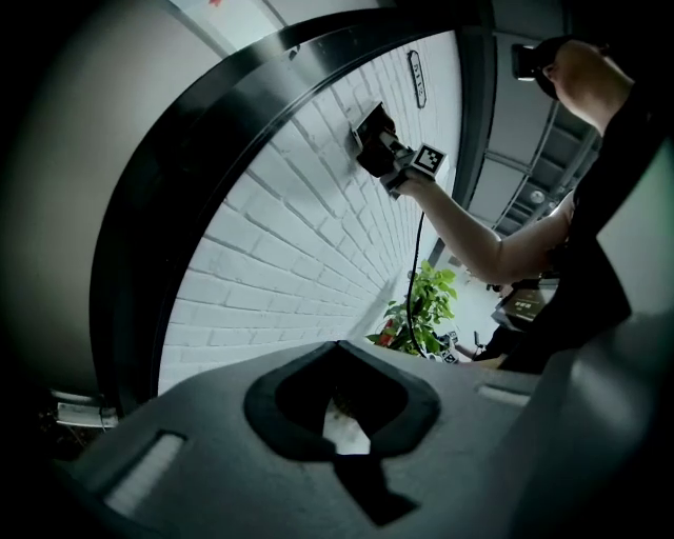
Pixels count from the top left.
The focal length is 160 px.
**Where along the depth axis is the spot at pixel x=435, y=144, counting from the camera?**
79.6 cm from the camera.

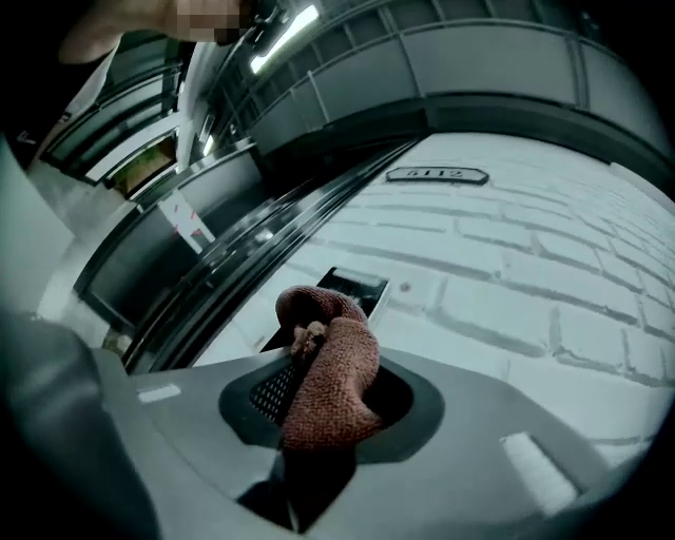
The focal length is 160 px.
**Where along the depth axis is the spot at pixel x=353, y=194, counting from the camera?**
38.2 cm from the camera.

